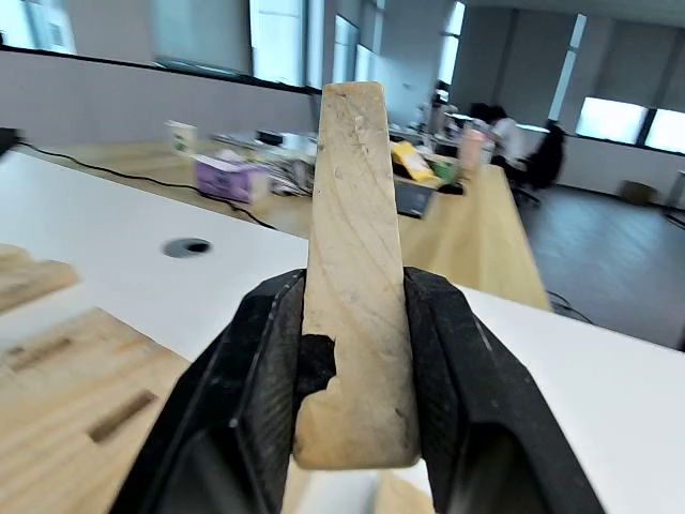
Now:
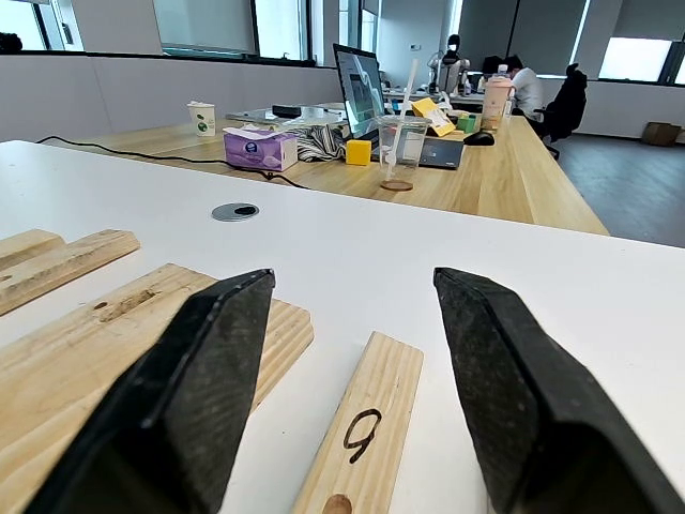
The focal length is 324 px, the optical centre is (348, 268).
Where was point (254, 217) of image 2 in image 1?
[204, 255]
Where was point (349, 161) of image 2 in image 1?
hidden
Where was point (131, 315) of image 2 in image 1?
[42, 365]
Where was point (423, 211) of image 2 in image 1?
hidden
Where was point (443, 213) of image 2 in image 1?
hidden
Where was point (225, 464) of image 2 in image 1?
on the gripper
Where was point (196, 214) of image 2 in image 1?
[148, 247]
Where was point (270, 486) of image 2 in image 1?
out of view
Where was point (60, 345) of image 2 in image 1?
out of view
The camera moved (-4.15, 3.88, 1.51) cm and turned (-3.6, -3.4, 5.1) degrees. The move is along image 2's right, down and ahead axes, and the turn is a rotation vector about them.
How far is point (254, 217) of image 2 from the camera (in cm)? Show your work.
In image 1: (204, 255)
Lens distortion: small
Without the rotation = (204, 255) rotated by (3.6, 3.4, -5.1) degrees = (225, 247)
Disparity in y = 247 - 217 = 30 px
Pixels from centre = 247 - 268 = -21 px
Depth = (focal length · move down - pixels from centre · move ahead) / disparity = (324 · 3.88 - (-21) · 1.51) / 30 = (1257.12 - (-31.71)) / 30 = 1288.83 / 30 = 43.0 cm
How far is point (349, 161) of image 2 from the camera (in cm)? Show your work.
In image 1: hidden, so can't triangulate
Depth ≈ 76.3 cm
